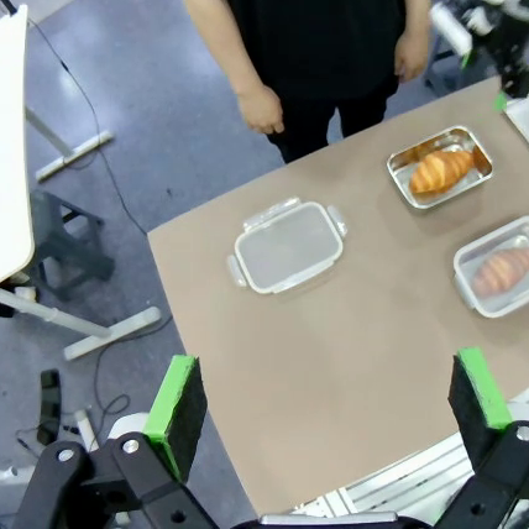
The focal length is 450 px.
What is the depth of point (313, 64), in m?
0.842
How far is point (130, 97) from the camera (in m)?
2.174
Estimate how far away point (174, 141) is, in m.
2.038
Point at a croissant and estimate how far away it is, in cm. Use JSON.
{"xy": [506, 268], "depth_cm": 74.8}
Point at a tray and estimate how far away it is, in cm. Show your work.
Location: (456, 139)
Edge pixels: (398, 188), (481, 146)
Apparent span = sqrt((481 - 398)^2 + (188 - 146)^2) = 93 px
Physical span: about 18.6 cm
Distance from the camera = focal length * physical span / apparent span = 450 * 18.6 / 93 = 90.0 cm
